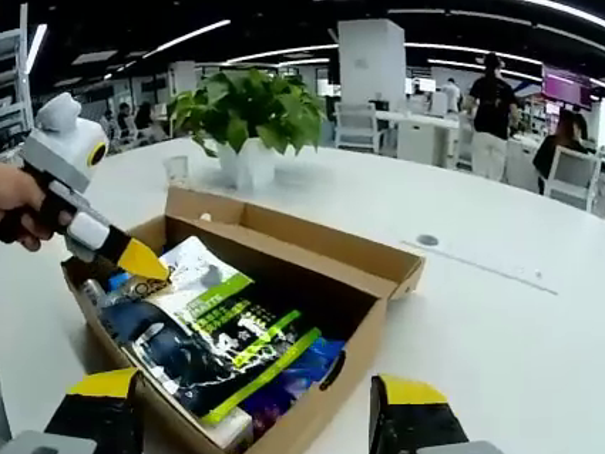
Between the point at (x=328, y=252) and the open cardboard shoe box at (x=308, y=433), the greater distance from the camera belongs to the point at (x=328, y=252).
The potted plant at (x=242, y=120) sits 60.4 cm from the camera.
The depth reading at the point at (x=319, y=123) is 67.6 cm.
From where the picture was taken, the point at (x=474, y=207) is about 63.7 cm away.
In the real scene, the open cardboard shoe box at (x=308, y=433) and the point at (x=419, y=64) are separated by 693.6 cm, point to point.
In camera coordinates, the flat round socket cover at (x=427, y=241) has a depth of 48.3 cm.
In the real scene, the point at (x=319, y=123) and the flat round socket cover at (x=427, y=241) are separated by 36.9 cm, point to point.
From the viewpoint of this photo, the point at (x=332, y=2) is 398.1 cm away.
